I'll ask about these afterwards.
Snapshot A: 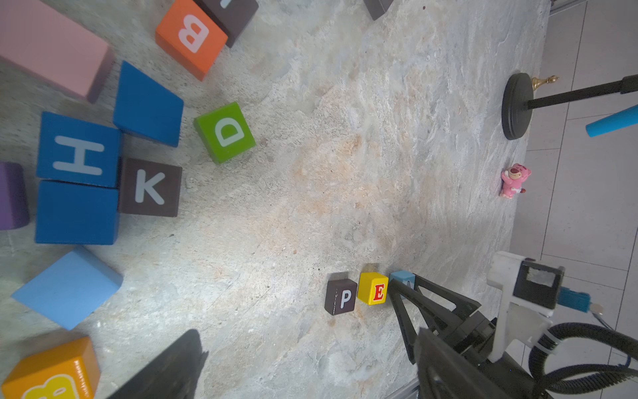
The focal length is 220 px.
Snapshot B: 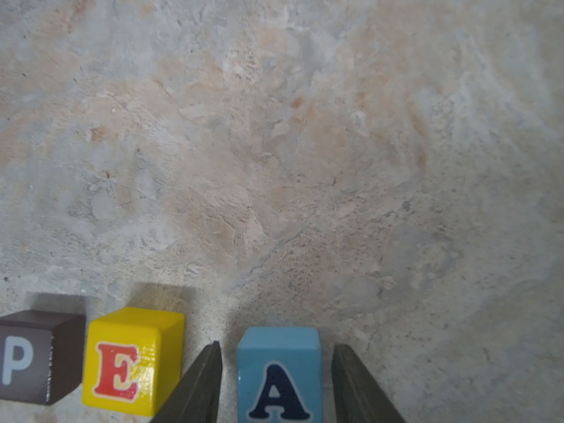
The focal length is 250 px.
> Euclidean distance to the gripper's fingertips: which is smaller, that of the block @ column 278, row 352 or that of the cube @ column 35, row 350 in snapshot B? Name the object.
the block
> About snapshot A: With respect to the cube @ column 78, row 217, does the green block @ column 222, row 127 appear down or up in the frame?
up
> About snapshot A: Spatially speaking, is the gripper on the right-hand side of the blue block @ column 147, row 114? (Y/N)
Y
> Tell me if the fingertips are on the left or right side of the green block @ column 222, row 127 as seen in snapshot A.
right
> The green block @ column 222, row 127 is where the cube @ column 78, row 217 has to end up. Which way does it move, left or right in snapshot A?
right
